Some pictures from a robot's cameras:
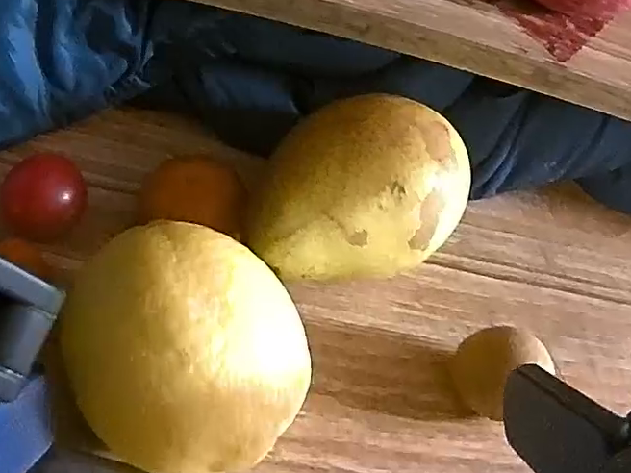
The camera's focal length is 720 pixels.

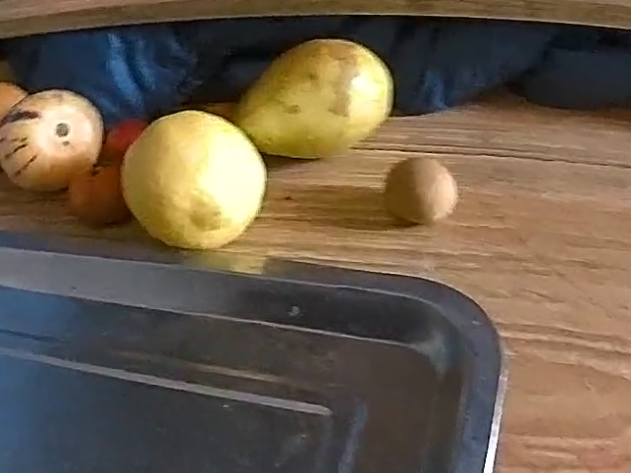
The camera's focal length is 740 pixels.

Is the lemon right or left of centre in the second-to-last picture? Left.
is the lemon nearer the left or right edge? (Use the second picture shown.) Left.
